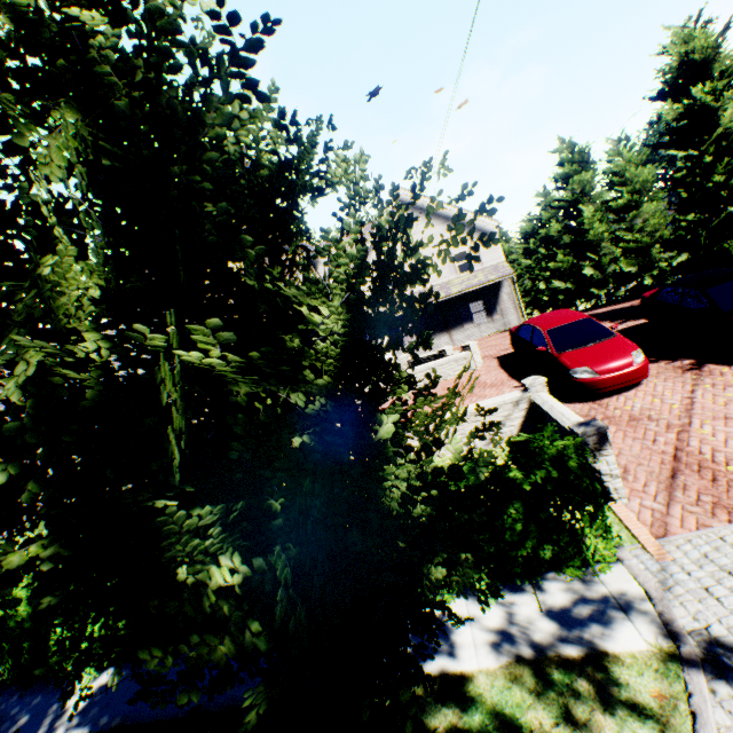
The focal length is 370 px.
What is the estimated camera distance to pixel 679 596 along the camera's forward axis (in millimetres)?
4156

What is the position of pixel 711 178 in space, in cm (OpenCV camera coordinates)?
(1329, -725, 1411)

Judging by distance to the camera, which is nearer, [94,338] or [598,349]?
[94,338]

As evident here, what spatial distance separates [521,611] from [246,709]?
11.9 ft

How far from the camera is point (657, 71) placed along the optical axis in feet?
47.6

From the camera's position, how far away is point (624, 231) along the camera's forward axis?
20.4 metres

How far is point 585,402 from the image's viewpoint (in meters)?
9.16

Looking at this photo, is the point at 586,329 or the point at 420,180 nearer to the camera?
the point at 420,180

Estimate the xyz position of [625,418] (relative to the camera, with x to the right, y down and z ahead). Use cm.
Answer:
(567, 114, 801)

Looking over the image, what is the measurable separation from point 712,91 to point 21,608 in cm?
2475

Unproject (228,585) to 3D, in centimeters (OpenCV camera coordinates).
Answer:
(-80, 126, 211)

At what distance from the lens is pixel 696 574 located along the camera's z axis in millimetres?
4367

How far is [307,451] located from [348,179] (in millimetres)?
1796

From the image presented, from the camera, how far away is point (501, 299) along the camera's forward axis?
81.5 ft

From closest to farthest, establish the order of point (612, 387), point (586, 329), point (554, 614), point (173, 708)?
point (554, 614), point (173, 708), point (612, 387), point (586, 329)

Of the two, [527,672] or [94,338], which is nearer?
[94,338]

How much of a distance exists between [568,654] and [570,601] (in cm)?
74

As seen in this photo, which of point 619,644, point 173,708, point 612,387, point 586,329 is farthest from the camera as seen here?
point 586,329

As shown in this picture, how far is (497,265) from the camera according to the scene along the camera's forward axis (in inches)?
960

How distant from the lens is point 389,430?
2254 millimetres

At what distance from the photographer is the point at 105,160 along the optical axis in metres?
1.51

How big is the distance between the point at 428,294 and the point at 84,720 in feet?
25.8

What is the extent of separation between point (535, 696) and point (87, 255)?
5.29 metres
